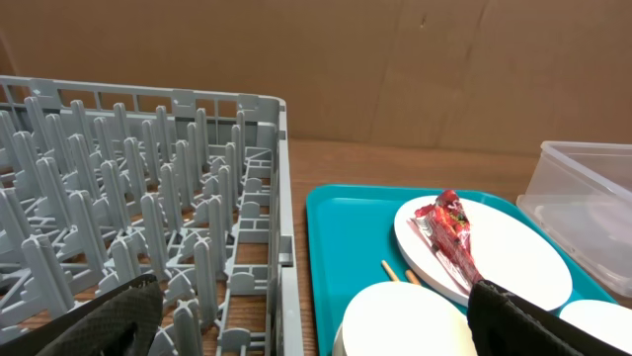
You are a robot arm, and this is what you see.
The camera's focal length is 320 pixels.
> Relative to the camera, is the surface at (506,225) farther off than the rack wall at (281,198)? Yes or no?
Yes.
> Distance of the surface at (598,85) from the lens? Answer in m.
0.610 m from the camera.
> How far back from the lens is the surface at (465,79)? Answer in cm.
Roughly 58.0 cm.
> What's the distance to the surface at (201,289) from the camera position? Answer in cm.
Somewhere near 23.3 cm.
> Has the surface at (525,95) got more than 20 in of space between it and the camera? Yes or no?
Yes.
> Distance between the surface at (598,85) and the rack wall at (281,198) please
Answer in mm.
About 697 mm apart.
